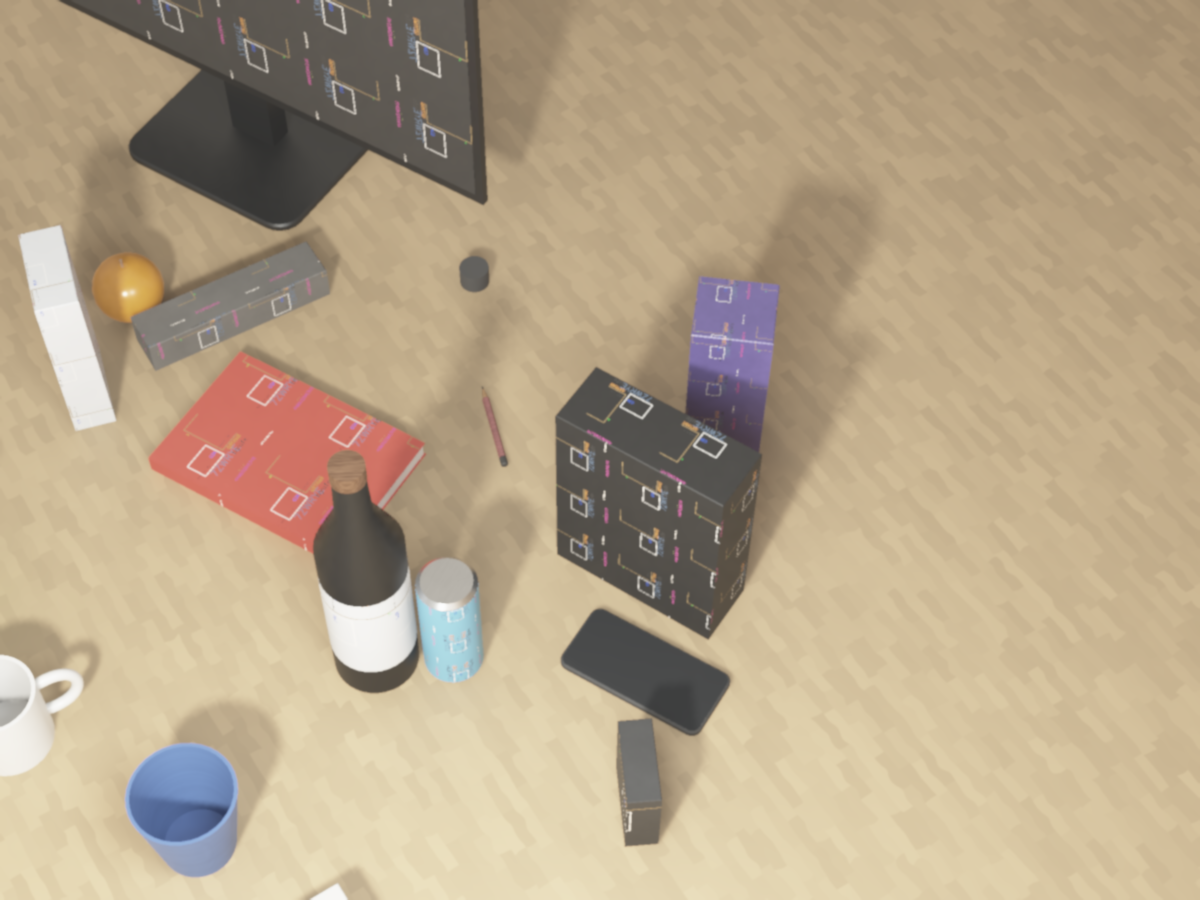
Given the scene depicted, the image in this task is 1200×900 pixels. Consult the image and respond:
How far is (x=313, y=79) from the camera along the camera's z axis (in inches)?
78.86

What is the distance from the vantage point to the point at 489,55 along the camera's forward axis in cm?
224.8

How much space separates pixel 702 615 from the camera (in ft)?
5.908

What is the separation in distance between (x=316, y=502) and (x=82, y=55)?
0.675 metres

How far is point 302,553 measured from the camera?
6.155ft

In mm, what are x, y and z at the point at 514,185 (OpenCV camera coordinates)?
(-90, -278, 2139)

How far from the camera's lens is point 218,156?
214.4 cm

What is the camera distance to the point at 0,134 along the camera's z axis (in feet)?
7.127

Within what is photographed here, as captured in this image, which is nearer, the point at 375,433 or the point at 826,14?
the point at 375,433

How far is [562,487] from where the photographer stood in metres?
1.780

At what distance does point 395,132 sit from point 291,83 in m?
0.127

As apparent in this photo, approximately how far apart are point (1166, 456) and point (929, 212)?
367mm

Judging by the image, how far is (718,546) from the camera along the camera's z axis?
169.8cm

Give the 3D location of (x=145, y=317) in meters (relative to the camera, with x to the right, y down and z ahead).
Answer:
(-0.444, -0.129, 1.984)

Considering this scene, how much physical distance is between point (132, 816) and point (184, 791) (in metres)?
0.084

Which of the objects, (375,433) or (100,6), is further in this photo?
(100,6)

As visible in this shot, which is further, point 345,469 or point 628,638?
point 628,638
